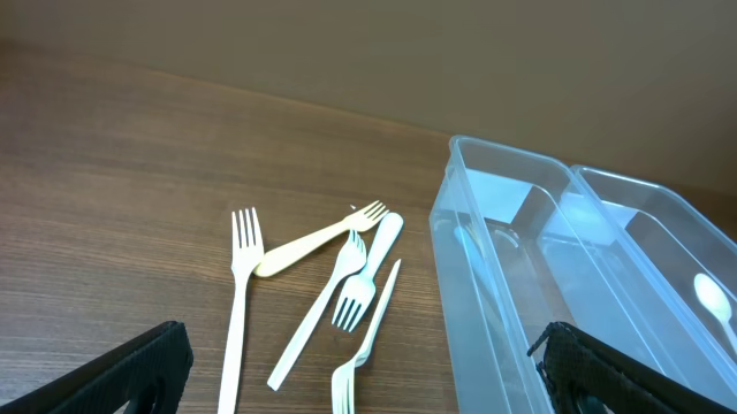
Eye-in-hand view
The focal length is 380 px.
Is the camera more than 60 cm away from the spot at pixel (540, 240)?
no
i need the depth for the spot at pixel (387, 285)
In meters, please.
0.326 m
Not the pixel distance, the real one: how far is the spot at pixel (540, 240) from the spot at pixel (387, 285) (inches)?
8.6 in
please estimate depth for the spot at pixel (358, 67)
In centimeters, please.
56.6 cm
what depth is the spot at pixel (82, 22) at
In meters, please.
0.518 m
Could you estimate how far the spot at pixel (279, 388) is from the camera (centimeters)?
23.9 cm
